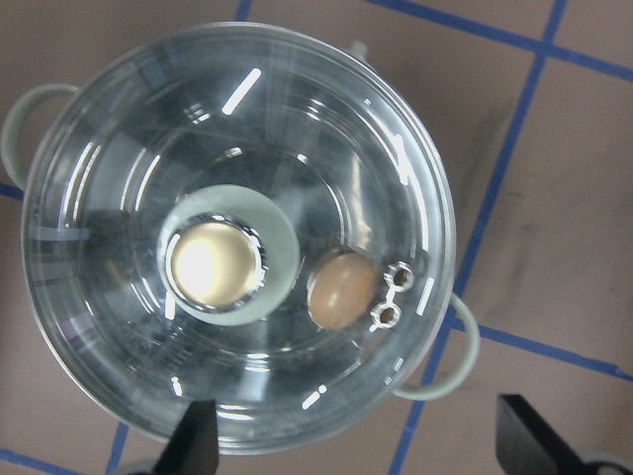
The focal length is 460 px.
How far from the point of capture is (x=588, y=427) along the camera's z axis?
1.306 ft

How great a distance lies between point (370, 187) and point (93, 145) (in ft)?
0.58

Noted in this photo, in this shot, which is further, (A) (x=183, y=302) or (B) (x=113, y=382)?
(B) (x=113, y=382)

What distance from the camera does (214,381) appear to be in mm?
300

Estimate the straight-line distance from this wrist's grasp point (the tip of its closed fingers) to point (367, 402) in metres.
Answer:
0.11

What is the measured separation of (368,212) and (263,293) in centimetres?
13.9

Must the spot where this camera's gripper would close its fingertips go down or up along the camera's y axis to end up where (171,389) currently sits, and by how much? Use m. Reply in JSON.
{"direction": "down", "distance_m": 0.037}

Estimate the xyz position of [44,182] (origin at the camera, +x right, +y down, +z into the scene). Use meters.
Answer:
(-0.156, -0.029, 0.255)

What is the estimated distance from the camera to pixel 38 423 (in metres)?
0.41

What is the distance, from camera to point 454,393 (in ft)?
1.31

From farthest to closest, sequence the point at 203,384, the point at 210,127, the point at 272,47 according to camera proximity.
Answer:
1. the point at 210,127
2. the point at 203,384
3. the point at 272,47

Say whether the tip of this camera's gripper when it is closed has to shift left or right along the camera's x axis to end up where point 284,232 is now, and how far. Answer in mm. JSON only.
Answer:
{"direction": "left", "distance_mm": 29}

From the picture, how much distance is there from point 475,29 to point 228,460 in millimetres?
425

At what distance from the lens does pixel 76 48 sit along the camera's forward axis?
37.7 centimetres

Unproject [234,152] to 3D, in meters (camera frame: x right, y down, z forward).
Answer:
(-0.065, -0.060, 0.339)

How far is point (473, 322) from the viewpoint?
27.7 cm

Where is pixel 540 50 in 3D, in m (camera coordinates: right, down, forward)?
(0.176, -0.149, 0.369)

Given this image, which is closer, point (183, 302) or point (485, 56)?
point (183, 302)

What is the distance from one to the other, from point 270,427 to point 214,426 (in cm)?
13.9

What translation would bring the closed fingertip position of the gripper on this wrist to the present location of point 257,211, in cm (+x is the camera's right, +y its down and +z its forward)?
(-4.1, -7.1, 5.5)

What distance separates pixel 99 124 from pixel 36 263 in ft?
0.28

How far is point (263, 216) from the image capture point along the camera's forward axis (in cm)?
21.5

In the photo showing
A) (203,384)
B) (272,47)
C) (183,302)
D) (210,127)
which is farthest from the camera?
(210,127)

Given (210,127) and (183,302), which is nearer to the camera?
(183,302)

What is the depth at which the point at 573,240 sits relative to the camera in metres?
0.38

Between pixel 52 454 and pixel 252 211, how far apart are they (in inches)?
14.12

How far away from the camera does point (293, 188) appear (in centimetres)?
34.4
